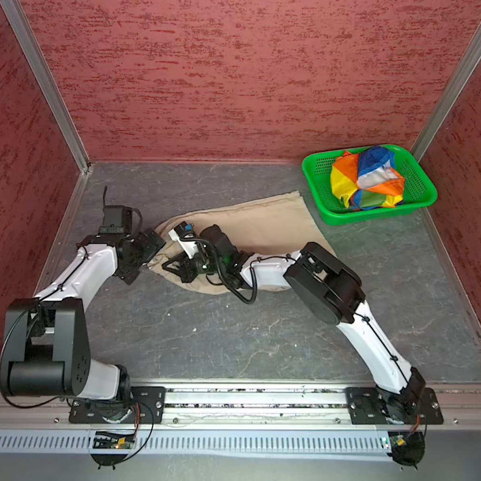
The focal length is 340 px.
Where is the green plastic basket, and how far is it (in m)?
(378, 183), 0.982 m
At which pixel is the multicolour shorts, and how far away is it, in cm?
(370, 178), 101.5 cm
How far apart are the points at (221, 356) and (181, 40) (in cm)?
81.9
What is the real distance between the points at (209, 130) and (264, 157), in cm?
23.8
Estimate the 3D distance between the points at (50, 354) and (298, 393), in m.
0.569
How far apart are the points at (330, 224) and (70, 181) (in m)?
0.895
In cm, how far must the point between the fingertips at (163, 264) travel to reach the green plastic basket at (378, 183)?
65.0
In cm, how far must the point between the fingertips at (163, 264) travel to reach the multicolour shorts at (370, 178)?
64.9
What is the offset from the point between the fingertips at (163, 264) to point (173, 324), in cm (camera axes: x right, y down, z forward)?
3.8, 14.0, -6.8
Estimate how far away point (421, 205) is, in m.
1.016
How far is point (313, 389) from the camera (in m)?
0.789
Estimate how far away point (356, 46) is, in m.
0.933
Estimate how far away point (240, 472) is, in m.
0.688
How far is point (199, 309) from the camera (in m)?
0.897
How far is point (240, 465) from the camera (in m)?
0.691
